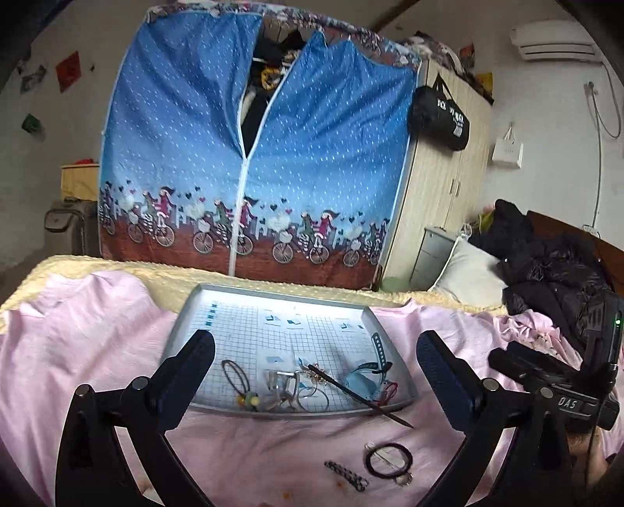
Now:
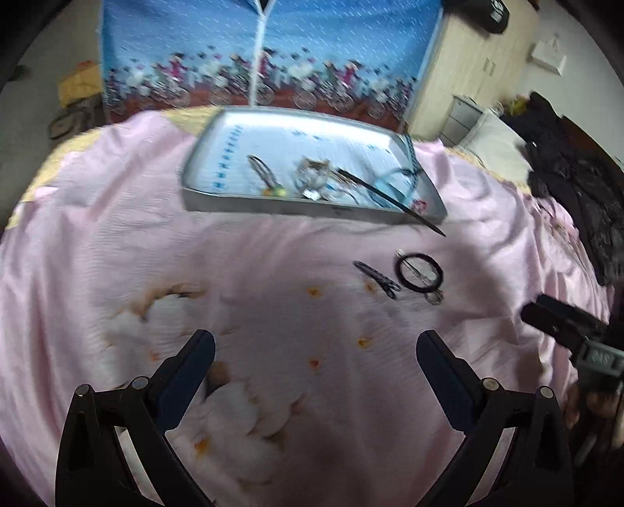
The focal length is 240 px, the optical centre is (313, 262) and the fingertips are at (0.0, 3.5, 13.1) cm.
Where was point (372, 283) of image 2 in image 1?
[342, 481]
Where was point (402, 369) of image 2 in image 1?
out of view
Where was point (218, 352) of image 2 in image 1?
out of view
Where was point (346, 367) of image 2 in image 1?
out of view
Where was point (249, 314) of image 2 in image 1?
out of view
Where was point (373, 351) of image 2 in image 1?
out of view
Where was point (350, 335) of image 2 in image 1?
out of view
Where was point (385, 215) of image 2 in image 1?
[355, 414]
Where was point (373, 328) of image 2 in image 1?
out of view
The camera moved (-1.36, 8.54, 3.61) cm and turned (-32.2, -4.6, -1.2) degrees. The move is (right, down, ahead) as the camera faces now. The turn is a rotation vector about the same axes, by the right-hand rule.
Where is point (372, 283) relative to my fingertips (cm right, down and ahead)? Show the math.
Same point in image 1: (342, 481)
Lens distortion: too large to triangulate
Estimated depth ≈ 23.1 cm
Right of the camera ≈ 5.9 cm
Down from the camera ≈ 2.0 cm
Offset = (right, down, depth) − fingertips = (5.9, 2.0, 23.1) − (0.0, 3.5, 13.1) = (5.9, -1.5, 10.0) cm
Between the fingers? no
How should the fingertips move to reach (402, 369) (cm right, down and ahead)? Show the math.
Same point in image 1: out of view, so can't triangulate
Estimated depth ≈ 15.6 cm
Right of the camera ≈ 6.6 cm
Down from the camera ≈ 7.9 cm
Offset = (right, down, depth) − fingertips = (6.6, 7.9, 15.6) − (0.0, 3.5, 13.1) = (6.6, 4.4, 2.5) cm
Between the fingers? no
